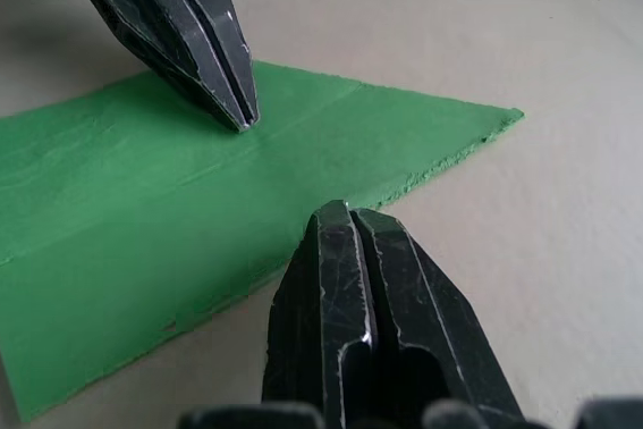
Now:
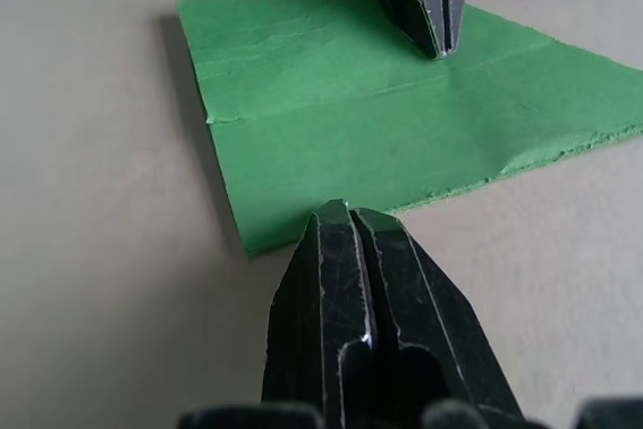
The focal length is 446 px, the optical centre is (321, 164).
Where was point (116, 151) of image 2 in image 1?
out of view
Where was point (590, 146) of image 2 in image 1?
[407, 189]
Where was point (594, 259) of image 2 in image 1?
hidden
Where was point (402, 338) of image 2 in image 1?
on the gripper
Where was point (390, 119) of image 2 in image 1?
[198, 204]
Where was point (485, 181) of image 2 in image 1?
hidden
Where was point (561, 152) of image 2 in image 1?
[379, 203]
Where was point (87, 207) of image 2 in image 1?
out of view
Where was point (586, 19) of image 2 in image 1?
[396, 53]
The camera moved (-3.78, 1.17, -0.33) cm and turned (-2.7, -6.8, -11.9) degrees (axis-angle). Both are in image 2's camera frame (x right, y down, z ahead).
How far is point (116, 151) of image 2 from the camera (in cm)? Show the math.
In image 1: out of view, so can't triangulate
Estimated depth ≈ 10.5 cm
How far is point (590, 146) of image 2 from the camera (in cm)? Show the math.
In image 1: (407, 189)
Lens distortion: small
With the camera's turn undone = (407, 189) rotated by (2.7, 6.8, 11.9) degrees = (458, 192)
Disparity in x = 458 − 590 = -132 px
Pixels from centre = 458 − 321 = 137 px
Depth = (focal length × move right − pixels from centre × move ahead) ÷ disparity = (446 × (-3.78) − 137 × (-0.33)) ÷ (-132) = (-1685.88 − (-45.21)) ÷ (-132) = -1640.67 ÷ (-132) = 12.4 cm
